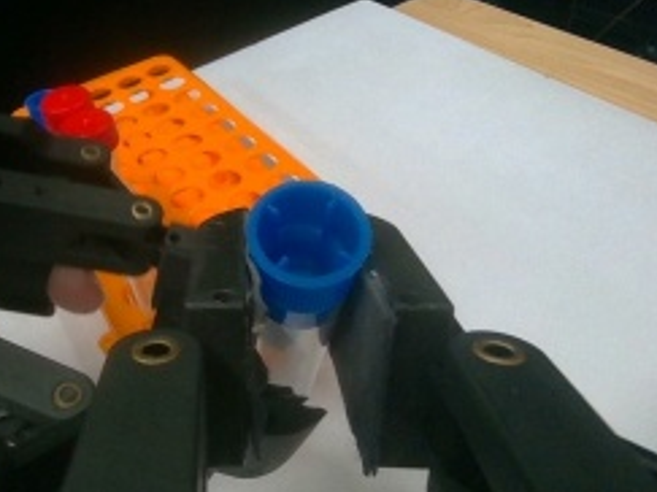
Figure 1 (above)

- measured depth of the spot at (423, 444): 82 millimeters
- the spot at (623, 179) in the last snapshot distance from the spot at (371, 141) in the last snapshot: 147 millimeters
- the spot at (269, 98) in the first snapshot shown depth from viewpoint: 446 millimeters
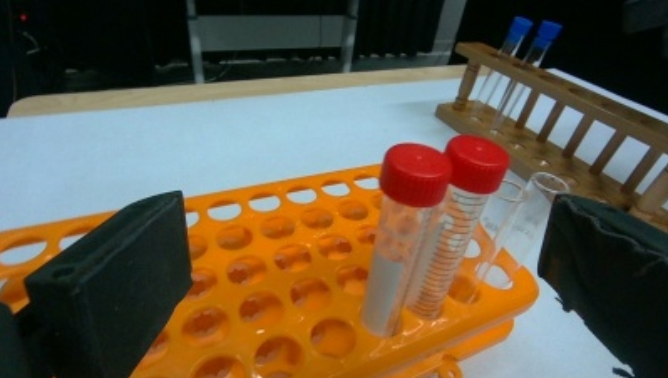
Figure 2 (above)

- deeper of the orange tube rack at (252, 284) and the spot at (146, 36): The spot at (146, 36)
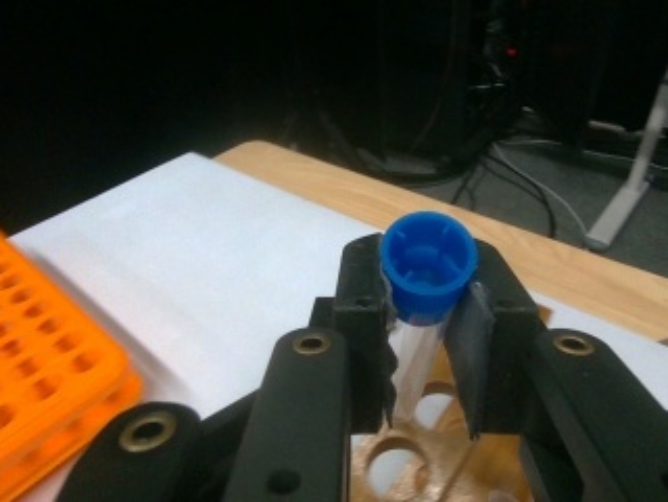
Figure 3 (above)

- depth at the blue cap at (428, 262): 95 millimeters
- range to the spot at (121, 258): 421 millimeters
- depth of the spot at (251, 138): 1501 millimeters
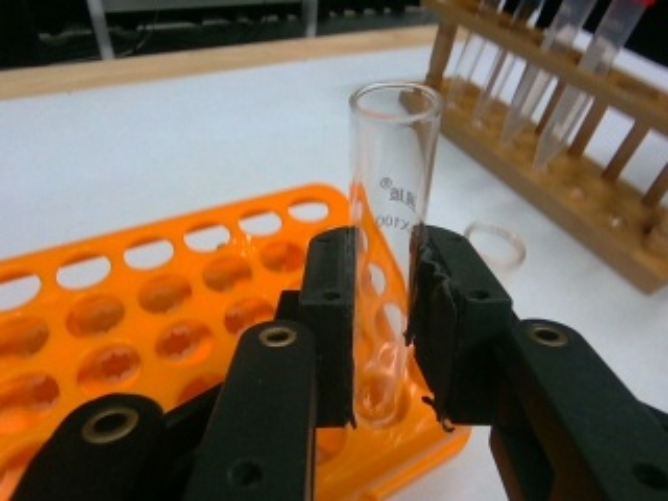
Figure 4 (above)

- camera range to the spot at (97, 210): 255 millimeters
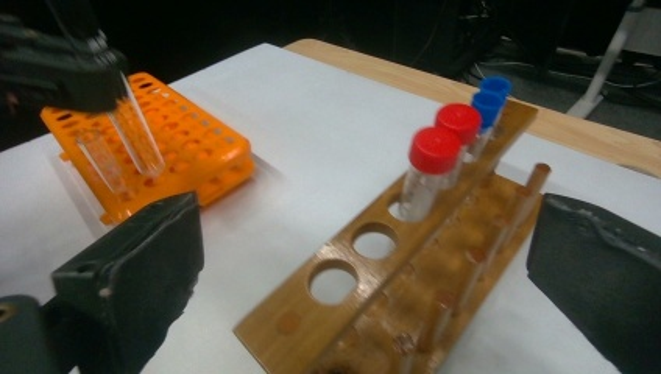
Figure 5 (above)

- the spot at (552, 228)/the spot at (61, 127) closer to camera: The spot at (552, 228)
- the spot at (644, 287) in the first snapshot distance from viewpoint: 309 millimeters
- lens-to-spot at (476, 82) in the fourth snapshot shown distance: 431 millimeters
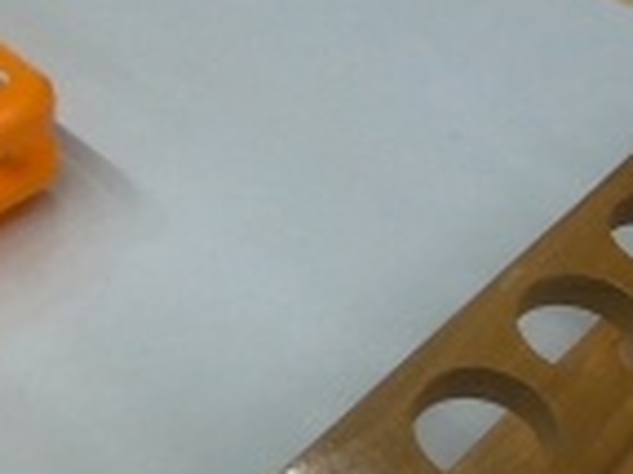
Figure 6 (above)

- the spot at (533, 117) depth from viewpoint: 354 millimeters
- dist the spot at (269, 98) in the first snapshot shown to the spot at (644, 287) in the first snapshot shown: 273 millimeters
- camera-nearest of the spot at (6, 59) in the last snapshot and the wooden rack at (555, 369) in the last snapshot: The wooden rack at (555, 369) in the last snapshot
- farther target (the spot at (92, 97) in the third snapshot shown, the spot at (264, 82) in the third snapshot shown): The spot at (264, 82) in the third snapshot shown
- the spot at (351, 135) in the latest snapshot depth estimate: 344 millimeters
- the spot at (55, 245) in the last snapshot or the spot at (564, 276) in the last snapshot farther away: The spot at (55, 245) in the last snapshot
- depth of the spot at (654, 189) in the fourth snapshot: 279 millimeters
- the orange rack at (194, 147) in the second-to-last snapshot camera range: 314 millimeters
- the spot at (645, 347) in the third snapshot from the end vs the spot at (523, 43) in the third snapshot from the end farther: The spot at (523, 43) in the third snapshot from the end
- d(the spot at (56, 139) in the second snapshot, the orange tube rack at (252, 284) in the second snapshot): 271 millimeters
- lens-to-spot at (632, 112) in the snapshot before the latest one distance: 1401 millimeters
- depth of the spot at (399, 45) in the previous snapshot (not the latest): 1535 millimeters
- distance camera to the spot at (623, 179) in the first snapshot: 365 millimeters
